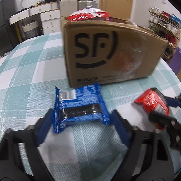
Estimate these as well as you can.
Q1. Determine whether the blue snack packet at pixel 80,107 is positioned at a distance of less than 3.1 inches from the camera.
A1. no

Q2. How far off is the surface at 110,60 from whoever took this picture, in inches? Answer in a sentence.
A2. It's 5.5 inches away.

Q3. Which has the larger distance to the camera, the surface at 78,81 or the surface at 57,81? Answer in a sentence.
A3. It's the surface at 57,81.

Q4. Would you say the surface at 109,154 lies more than 8 inches from where the camera is?
A4. no

Q5. What's the distance from my viewpoint to the surface at 82,76, in inches? Answer in a sentence.
A5. I'd say 6.0 inches.

Q6. If you stretched a string from the surface at 57,81 straight to the blue snack packet at pixel 80,107, how long would it be, in inches? Answer in a sentence.
A6. They're about 4.2 inches apart.

Q7. the camera and the surface at 145,48 less than 10 inches apart?
A7. yes

